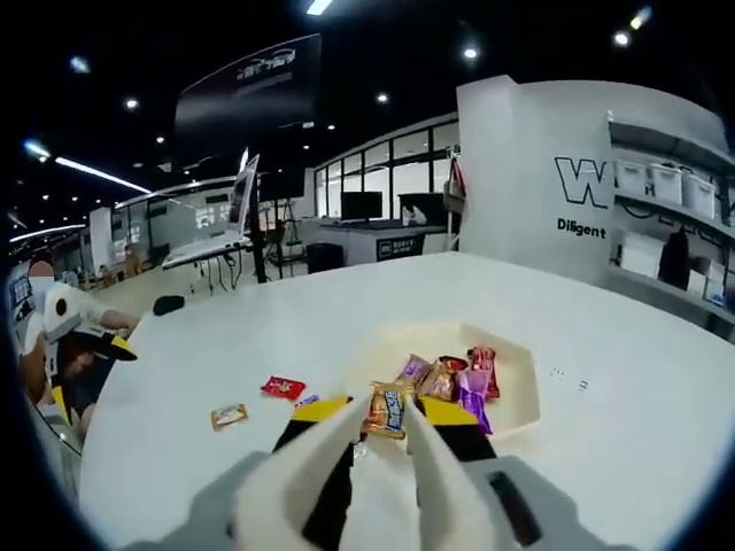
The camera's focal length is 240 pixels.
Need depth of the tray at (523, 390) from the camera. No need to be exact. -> Approximately 0.20m.
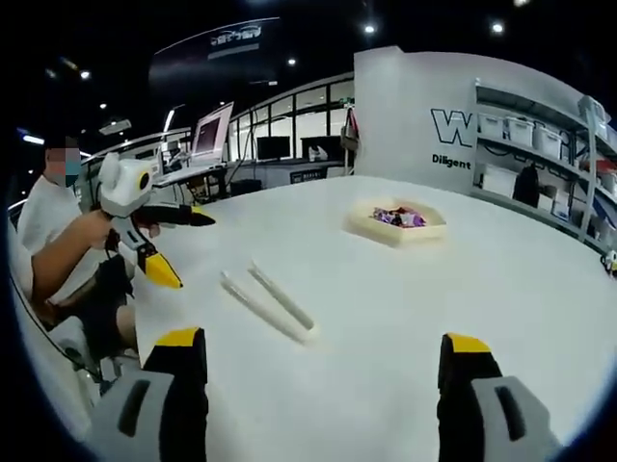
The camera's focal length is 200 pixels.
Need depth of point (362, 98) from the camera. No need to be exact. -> Approximately 2.21m.
